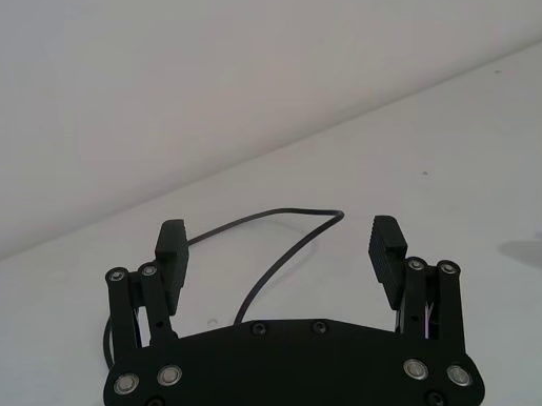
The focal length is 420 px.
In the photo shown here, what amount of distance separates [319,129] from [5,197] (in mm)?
402

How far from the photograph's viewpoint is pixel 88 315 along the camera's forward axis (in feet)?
1.32

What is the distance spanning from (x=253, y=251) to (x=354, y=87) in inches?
11.50

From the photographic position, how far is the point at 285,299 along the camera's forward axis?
0.38 meters

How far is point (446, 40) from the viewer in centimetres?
61.1

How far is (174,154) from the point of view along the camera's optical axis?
515 mm

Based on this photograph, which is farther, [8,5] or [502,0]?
[502,0]

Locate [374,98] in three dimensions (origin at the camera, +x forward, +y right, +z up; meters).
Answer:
(0.605, 0.150, 0.152)

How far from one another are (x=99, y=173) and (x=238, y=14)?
0.796 feet

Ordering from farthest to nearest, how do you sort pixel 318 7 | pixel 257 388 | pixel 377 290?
pixel 318 7
pixel 377 290
pixel 257 388

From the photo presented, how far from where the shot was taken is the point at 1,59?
1.261 feet

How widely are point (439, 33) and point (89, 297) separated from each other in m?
0.57

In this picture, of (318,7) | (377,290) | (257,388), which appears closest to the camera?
(257,388)

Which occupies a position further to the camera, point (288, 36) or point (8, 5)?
point (288, 36)

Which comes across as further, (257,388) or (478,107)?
(478,107)

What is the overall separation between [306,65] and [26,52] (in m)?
0.31

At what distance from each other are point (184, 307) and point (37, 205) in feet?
0.76

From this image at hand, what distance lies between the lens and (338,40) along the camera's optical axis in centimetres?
53.1

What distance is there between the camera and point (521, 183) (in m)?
0.43

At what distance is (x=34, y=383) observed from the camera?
1.178ft

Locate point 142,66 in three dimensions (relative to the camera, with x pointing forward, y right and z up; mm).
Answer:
(443, -138, 147)

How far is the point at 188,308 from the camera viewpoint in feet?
1.26

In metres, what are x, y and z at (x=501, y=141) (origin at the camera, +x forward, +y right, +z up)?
(0.487, 0.270, 0.072)
